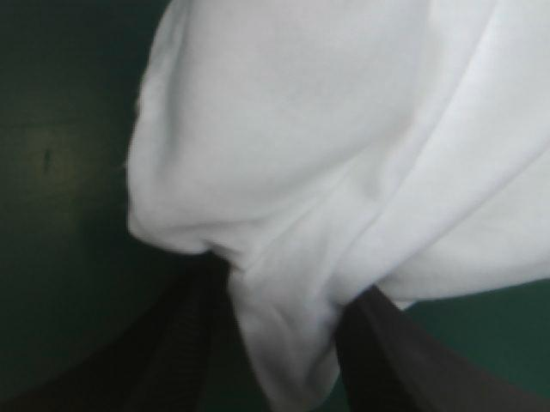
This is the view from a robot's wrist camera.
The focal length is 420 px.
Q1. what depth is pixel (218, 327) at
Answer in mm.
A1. 119

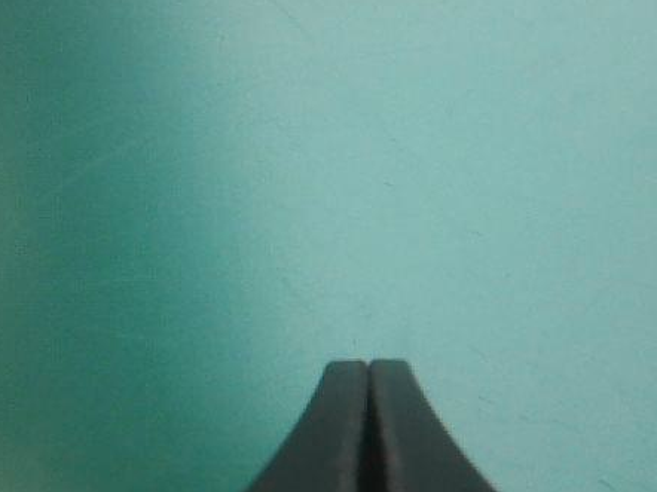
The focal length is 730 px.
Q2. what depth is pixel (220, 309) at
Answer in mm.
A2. 326

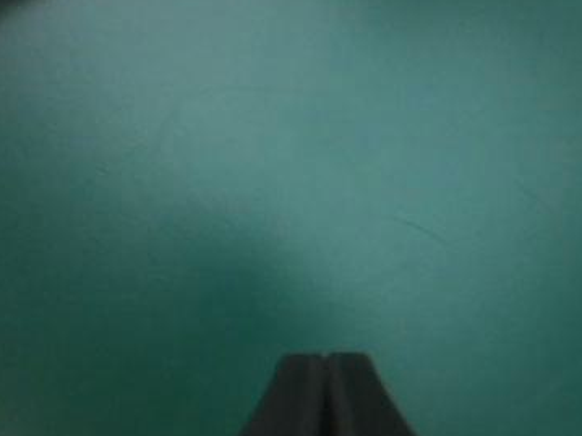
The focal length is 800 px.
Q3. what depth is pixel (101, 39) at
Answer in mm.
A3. 313

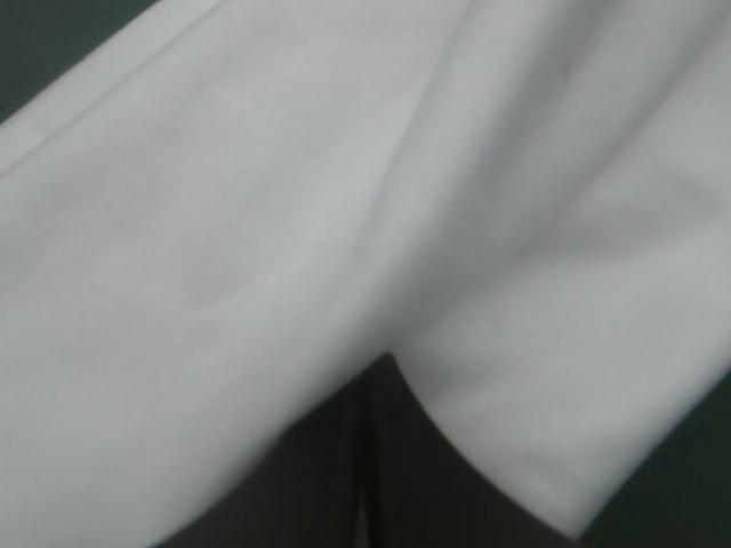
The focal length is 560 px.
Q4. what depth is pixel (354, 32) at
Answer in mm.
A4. 130

